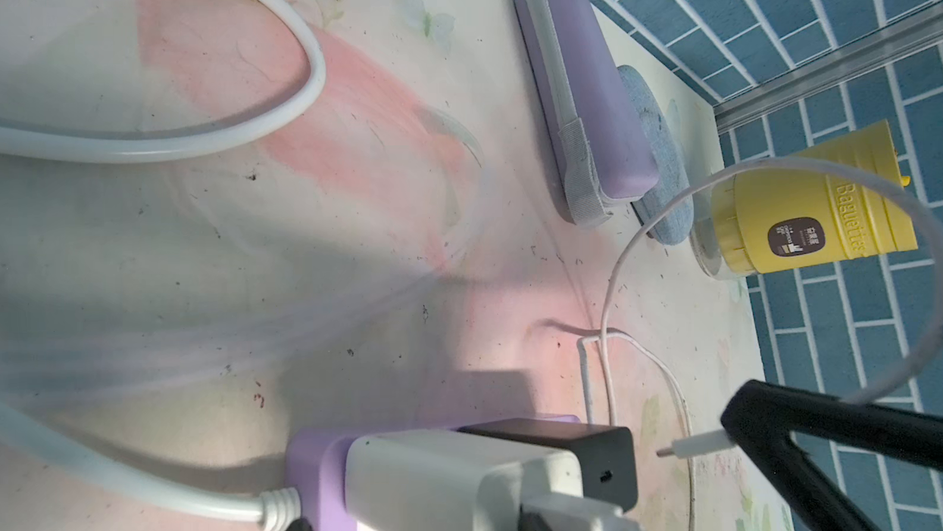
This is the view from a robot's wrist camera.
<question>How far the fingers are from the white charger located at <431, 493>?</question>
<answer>The fingertips are 0.8 cm from the white charger located at <431, 493>.</answer>
